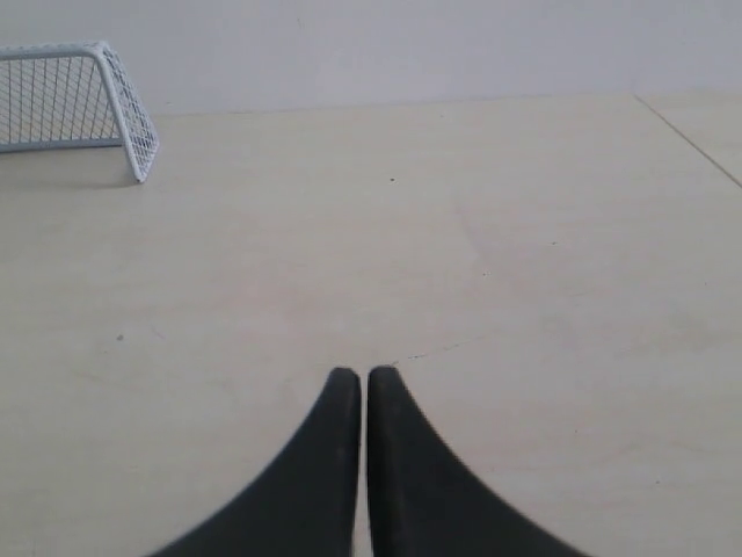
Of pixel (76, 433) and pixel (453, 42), pixel (76, 433) is lower.
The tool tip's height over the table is seven inches.
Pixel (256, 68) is two inches above the table.
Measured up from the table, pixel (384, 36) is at three inches.
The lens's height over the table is ten inches.
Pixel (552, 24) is three inches above the table.
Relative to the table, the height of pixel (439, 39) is three inches.
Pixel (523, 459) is zero inches above the table.
